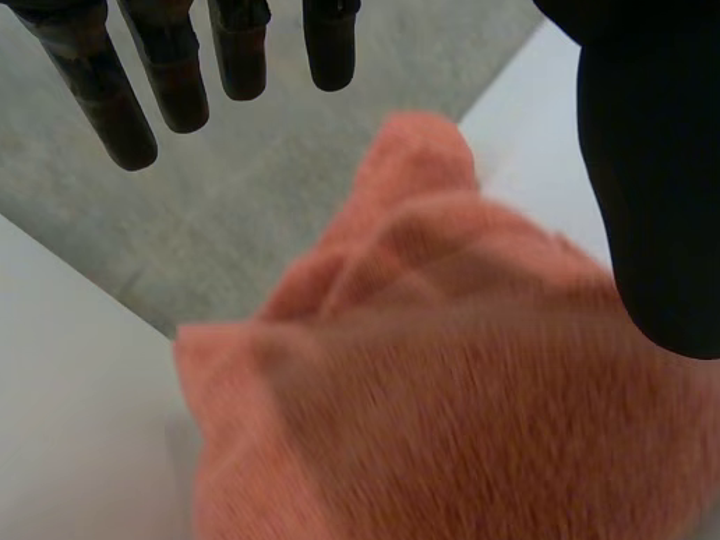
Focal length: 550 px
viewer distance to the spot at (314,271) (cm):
26.3
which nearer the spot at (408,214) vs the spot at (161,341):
spot at (408,214)
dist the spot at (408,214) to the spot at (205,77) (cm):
32.1
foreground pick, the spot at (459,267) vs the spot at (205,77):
spot at (459,267)
